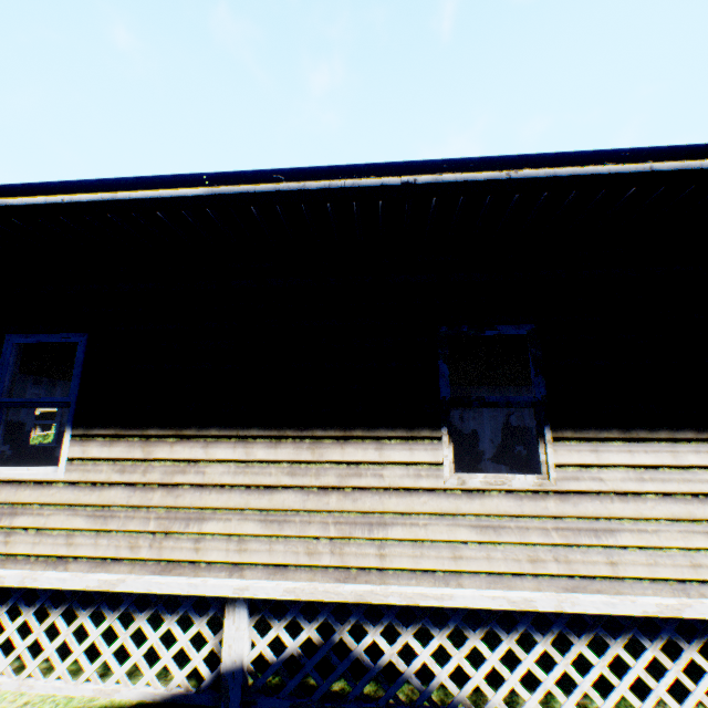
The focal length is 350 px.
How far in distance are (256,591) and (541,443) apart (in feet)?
9.98

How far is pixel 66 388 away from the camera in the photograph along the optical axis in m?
12.7

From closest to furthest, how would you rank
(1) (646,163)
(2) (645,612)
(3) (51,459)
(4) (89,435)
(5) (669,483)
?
1. (1) (646,163)
2. (2) (645,612)
3. (5) (669,483)
4. (4) (89,435)
5. (3) (51,459)

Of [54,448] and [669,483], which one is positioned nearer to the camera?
[669,483]

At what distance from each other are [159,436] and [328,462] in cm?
183

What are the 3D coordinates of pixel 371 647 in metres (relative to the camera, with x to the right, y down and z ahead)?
(0.20, 3.43, 4.13)

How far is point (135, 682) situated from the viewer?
3.54m

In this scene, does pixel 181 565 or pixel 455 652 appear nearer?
pixel 455 652

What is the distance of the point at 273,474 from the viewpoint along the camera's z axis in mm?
3580

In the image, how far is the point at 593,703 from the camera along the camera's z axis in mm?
3303

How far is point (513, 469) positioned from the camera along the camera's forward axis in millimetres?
12641

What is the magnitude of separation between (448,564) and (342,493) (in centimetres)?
116

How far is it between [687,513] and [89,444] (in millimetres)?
5915

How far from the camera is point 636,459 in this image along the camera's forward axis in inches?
131

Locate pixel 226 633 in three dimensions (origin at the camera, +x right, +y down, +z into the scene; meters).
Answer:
(-1.19, 2.61, 3.30)

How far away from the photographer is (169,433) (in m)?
3.77

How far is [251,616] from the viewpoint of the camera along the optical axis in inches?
133

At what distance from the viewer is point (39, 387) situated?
38.3 ft

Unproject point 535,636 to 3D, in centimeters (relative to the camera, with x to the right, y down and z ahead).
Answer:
(163, 253, 317)

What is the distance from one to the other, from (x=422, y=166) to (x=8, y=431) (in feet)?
46.2

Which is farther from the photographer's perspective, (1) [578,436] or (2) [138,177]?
(1) [578,436]

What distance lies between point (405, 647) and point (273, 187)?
16.7 ft

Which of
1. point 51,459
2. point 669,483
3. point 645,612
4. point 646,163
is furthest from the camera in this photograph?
point 51,459
